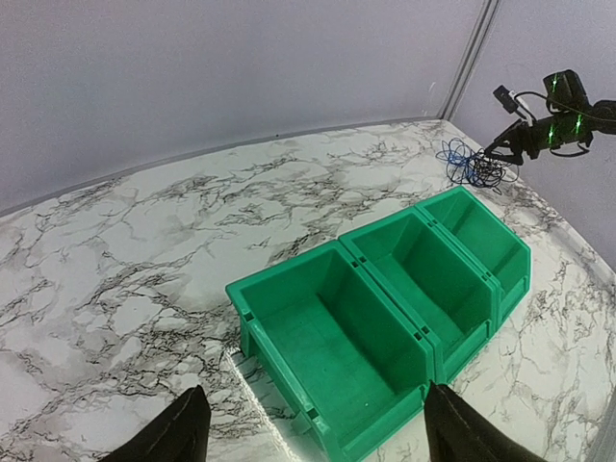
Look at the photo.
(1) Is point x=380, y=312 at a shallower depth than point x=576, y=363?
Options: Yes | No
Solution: Yes
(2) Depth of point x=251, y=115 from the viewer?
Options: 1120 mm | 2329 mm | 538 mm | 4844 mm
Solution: 538 mm
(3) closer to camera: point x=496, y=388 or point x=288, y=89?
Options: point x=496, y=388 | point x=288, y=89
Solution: point x=496, y=388
